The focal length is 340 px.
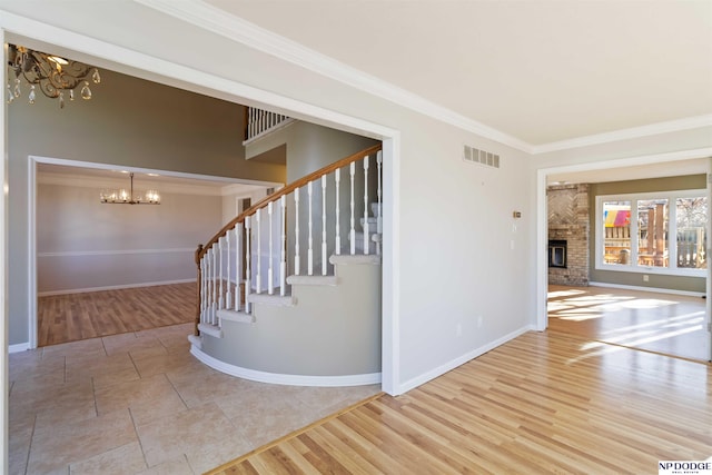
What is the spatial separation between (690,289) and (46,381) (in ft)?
34.0

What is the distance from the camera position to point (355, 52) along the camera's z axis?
216 cm

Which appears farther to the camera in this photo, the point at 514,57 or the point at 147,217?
the point at 147,217

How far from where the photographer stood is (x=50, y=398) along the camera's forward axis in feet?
9.11

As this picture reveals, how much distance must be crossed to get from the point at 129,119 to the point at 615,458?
6.32 metres

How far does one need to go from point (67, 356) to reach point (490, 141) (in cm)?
532

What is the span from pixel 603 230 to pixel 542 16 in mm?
7923

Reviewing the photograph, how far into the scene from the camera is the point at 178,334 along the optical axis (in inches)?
177

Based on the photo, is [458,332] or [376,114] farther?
[458,332]

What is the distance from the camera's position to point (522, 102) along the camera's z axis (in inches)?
118

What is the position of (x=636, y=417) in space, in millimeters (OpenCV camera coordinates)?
(2037, 1307, 2430)

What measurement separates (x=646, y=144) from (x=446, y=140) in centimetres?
238

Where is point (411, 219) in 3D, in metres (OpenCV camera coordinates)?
(0.47, -0.15, 2.88)

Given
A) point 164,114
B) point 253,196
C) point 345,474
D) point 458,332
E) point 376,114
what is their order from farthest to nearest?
point 253,196, point 164,114, point 458,332, point 376,114, point 345,474

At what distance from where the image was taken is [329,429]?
7.58 ft

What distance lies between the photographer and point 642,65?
90.4 inches

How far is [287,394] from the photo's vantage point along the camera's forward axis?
2820mm

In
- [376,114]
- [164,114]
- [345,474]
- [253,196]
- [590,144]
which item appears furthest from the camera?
[253,196]

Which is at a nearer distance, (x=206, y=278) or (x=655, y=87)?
(x=655, y=87)

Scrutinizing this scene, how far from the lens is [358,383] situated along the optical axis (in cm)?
296

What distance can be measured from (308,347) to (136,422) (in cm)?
134

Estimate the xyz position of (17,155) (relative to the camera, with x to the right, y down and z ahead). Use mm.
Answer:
(-4014, -976, 3971)

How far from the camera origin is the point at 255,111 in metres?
5.91
